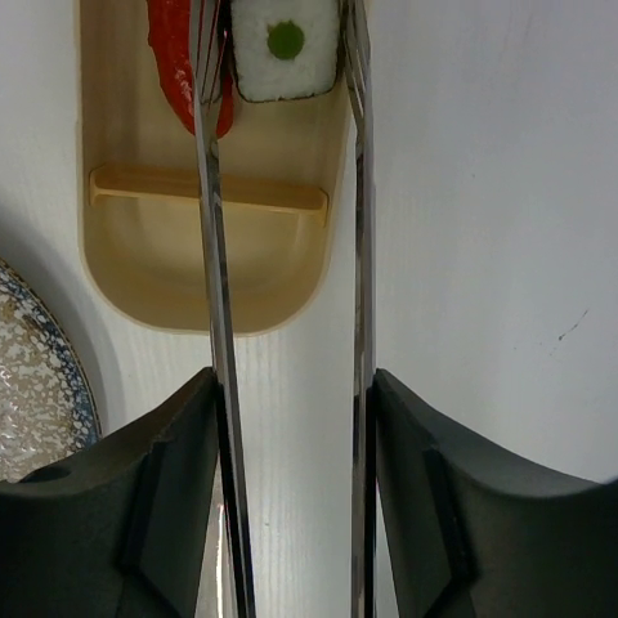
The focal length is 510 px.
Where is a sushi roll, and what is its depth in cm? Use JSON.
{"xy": [286, 45], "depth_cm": 18.2}
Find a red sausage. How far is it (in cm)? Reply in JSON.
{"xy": [173, 53], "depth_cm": 18.6}
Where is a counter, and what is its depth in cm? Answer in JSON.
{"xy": [527, 259], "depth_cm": 27.4}
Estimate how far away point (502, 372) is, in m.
0.301
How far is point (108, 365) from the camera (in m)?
0.265
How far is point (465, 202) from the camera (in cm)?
25.7
